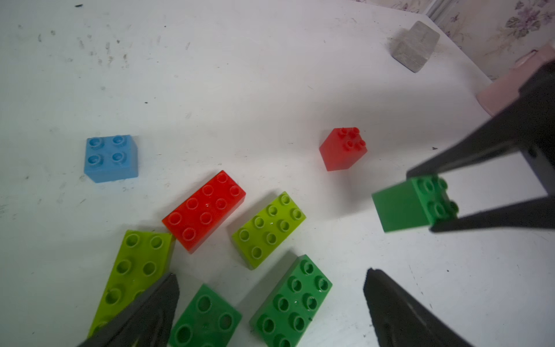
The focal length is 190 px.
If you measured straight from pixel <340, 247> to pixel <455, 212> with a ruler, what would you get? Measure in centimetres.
Somewhere around 10 centimetres.
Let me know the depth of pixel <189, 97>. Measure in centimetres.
Close to 23 centimetres.
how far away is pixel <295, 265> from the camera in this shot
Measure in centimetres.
16 centimetres.
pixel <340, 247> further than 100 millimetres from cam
yes
